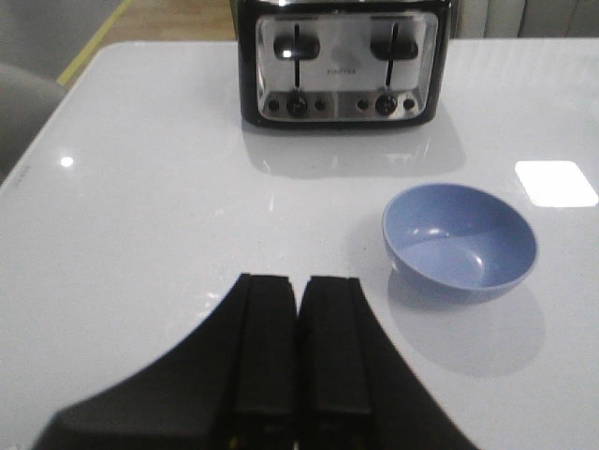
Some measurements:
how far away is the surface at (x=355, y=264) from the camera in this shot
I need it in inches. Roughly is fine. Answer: 18 inches.
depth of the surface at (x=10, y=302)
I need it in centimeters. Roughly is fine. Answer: 43 centimeters.
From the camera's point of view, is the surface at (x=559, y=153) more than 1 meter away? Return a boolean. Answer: False
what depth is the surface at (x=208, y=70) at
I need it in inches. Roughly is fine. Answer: 30 inches.
